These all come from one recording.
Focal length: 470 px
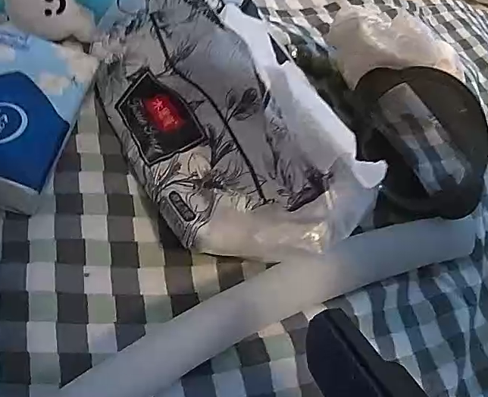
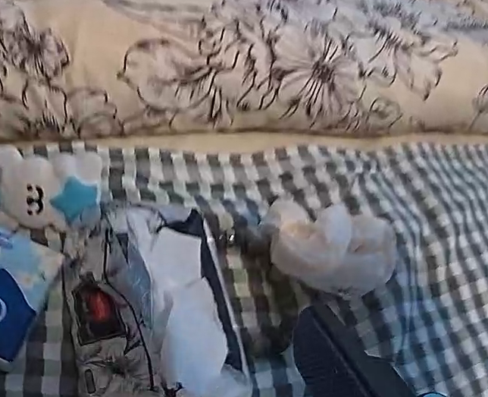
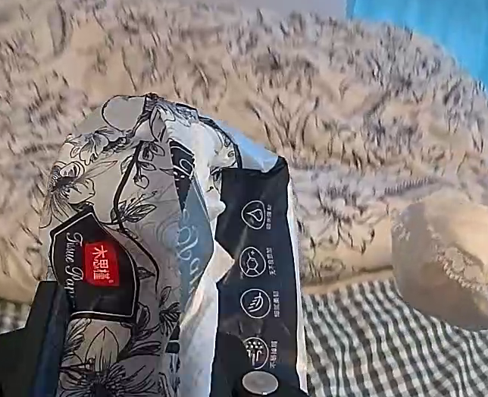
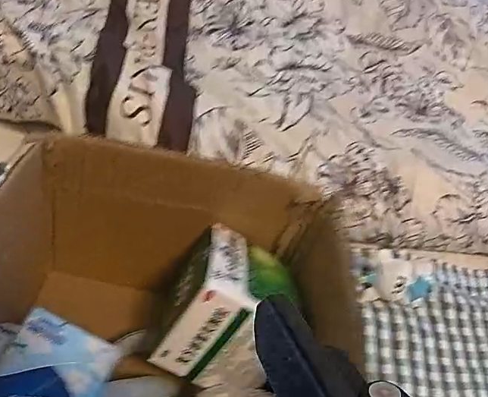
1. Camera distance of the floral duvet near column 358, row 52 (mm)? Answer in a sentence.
Along the camera's viewing axis, the floral duvet near column 358, row 52 is 655 mm out.
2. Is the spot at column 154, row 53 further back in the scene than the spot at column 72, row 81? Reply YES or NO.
YES
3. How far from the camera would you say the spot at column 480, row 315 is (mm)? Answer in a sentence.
From where the picture was taken, the spot at column 480, row 315 is about 461 mm away.
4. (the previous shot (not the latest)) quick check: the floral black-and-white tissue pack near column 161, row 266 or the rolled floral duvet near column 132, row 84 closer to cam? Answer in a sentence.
When the floral black-and-white tissue pack near column 161, row 266 and the rolled floral duvet near column 132, row 84 are compared by distance to the camera, the closer is the floral black-and-white tissue pack.
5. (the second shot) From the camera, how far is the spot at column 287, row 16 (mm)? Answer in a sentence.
The estimated depth of the spot at column 287, row 16 from the camera is 346 mm.
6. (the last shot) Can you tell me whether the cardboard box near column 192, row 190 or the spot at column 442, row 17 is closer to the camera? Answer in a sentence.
Of the spot at column 442, row 17 and the cardboard box near column 192, row 190, the one nearer the lens is the cardboard box near column 192, row 190.
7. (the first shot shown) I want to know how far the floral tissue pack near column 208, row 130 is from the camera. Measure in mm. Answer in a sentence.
The floral tissue pack near column 208, row 130 appears at a camera distance of 157 mm.
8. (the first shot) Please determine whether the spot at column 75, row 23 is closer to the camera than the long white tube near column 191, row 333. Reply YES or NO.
NO
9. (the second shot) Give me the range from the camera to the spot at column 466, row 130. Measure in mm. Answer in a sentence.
The image puts the spot at column 466, row 130 at a depth of 436 mm.
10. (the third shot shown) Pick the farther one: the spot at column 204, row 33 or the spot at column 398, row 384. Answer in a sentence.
Between the spot at column 398, row 384 and the spot at column 204, row 33, the one that lies farther from the camera is the spot at column 204, row 33.
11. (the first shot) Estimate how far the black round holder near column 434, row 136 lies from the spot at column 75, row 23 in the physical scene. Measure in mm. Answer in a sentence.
Going straight from the spot at column 75, row 23 to the black round holder near column 434, row 136 covers 156 mm.
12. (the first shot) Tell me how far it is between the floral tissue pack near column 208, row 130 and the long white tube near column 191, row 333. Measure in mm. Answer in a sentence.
Between the floral tissue pack near column 208, row 130 and the long white tube near column 191, row 333, the distance is 67 mm.
